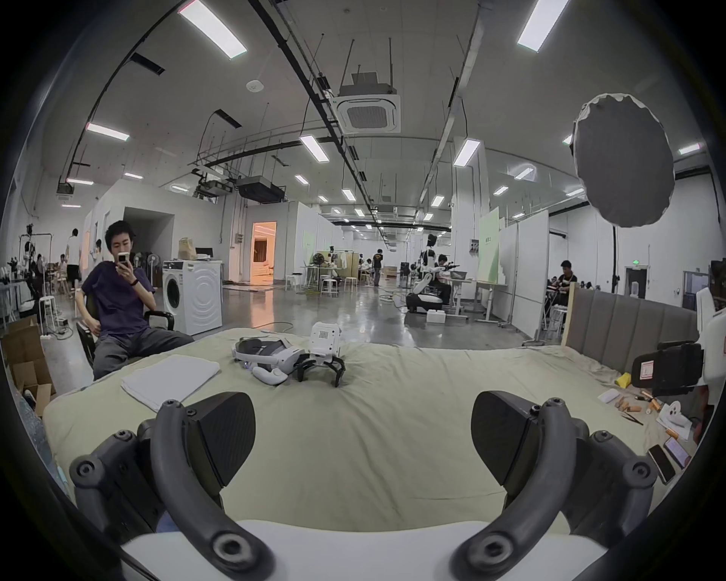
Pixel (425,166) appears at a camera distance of 19.2 ft.
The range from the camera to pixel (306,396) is 1.8 ft.
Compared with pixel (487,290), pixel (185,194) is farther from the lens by 2.7 ft.
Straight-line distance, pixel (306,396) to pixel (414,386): 1.1 ft.
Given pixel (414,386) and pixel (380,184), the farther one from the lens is pixel (380,184).
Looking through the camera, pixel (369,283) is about 22.4 ft away.
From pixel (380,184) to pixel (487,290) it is 17.1 ft.
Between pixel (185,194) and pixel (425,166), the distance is 25.1 ft.
